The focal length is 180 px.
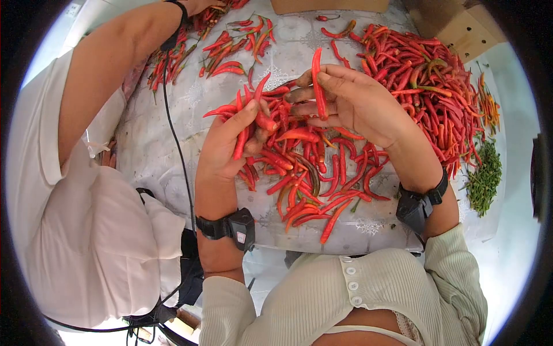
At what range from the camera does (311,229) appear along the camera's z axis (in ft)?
0.950

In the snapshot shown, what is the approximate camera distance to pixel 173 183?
33.0 cm

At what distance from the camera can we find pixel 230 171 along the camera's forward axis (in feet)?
0.775

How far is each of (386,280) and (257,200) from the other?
0.238 meters

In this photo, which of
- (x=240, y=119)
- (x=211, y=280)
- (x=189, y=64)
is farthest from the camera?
(x=189, y=64)

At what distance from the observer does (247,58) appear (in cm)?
28.6

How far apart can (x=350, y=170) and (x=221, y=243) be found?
0.783ft

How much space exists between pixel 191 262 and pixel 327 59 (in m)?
0.489

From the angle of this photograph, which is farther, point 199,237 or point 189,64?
point 189,64

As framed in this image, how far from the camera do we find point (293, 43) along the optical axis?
0.866 ft

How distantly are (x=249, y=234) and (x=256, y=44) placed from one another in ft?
1.128

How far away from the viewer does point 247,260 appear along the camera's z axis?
110.5 cm

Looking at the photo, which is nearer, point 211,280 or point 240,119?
point 240,119

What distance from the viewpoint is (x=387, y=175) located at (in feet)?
0.840

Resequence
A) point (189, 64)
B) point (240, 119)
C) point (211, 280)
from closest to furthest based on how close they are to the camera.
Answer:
point (240, 119)
point (211, 280)
point (189, 64)

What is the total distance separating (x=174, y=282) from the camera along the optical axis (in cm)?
25.8

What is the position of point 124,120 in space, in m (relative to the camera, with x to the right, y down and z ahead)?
(-0.473, -0.181, 0.375)

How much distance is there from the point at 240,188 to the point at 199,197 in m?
0.087

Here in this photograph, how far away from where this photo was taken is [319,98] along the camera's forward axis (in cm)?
18.6

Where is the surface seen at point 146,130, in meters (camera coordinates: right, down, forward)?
(-0.333, -0.123, 0.353)

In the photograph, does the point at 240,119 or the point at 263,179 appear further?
the point at 263,179

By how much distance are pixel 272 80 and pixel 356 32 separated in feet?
0.688

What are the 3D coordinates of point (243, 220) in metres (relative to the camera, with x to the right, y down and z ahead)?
(-0.044, 0.057, 0.234)
